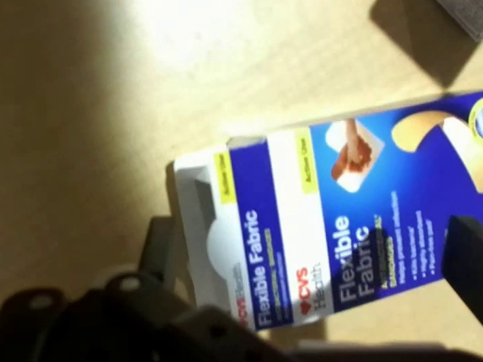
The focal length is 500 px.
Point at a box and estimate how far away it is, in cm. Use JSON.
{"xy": [320, 203], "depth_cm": 17.7}
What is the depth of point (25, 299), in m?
0.106
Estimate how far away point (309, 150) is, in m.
0.174
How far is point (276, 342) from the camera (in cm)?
21.4
